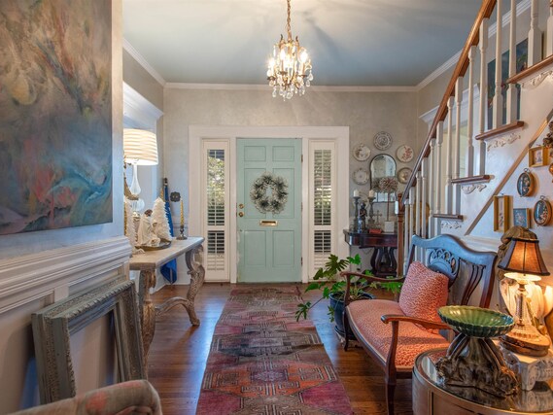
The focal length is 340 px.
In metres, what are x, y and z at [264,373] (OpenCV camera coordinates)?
(-0.08, 1.16, 2.38)

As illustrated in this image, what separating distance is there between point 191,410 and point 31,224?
1.45 m

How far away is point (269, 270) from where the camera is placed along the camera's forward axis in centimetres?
497

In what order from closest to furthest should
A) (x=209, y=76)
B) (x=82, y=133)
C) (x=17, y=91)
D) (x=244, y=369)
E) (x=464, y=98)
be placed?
(x=17, y=91), (x=82, y=133), (x=244, y=369), (x=464, y=98), (x=209, y=76)

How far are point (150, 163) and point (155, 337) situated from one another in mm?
1512

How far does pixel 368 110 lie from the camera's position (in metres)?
4.86

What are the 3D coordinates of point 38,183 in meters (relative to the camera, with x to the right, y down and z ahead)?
(-0.78, -0.08, 1.14)

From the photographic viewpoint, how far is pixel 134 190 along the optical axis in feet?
9.85

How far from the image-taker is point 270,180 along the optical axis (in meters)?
4.89

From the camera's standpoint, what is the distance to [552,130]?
4.58 ft

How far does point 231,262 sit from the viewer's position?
194 inches

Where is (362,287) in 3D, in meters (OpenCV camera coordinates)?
(0.74, 0.68, 2.90)

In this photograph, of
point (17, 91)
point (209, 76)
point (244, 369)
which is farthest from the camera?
point (209, 76)

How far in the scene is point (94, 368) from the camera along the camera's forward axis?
154 centimetres

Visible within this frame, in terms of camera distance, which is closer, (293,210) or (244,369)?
(244,369)

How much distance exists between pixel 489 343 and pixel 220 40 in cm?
343

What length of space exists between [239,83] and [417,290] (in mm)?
3678

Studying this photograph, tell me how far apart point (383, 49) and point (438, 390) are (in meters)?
3.43

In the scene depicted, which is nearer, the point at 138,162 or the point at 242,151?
the point at 138,162

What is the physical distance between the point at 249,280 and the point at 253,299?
84cm

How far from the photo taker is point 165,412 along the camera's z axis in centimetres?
197

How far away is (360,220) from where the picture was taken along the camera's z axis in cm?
468

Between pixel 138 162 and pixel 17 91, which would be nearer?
pixel 17 91
